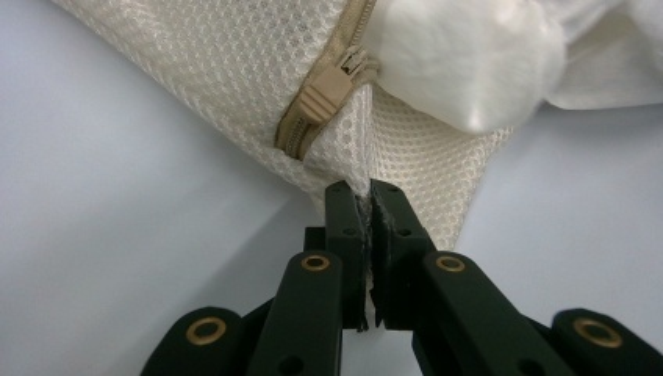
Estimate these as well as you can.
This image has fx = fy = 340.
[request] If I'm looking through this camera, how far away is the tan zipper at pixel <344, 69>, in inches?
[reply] The distance between the lens and the tan zipper at pixel <344, 69> is 3.5 inches.
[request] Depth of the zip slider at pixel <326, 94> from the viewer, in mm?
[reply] The range from the camera to the zip slider at pixel <326, 94> is 87 millimeters.
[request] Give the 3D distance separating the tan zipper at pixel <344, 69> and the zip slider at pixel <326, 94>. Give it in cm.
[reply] The distance of the tan zipper at pixel <344, 69> from the zip slider at pixel <326, 94> is about 0.9 centimeters.
